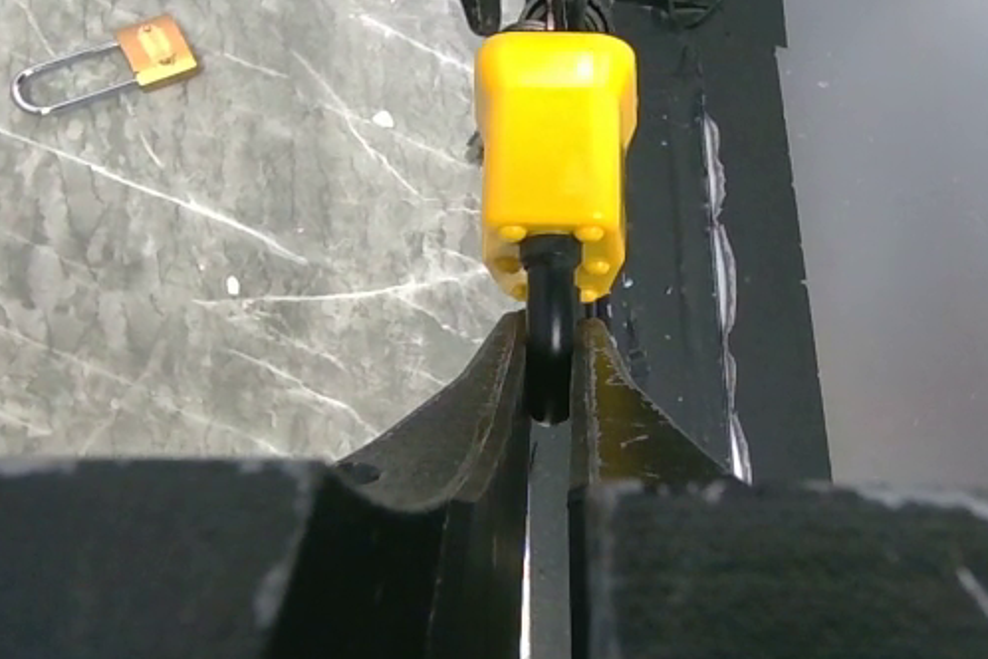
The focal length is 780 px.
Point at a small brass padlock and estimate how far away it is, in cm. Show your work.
Position in the image: (153, 48)
Edges: (15, 100), (184, 43)
Apparent size = √((184 − 15)² + (100 − 43)²) = 178 px
Physical size ≈ 7.4 cm
Depth = focal length × physical size / apparent size = 780 × 7.4 / 178 = 32.4 cm
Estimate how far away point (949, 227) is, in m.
0.470
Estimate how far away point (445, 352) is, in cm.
36.1
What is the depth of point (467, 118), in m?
0.398
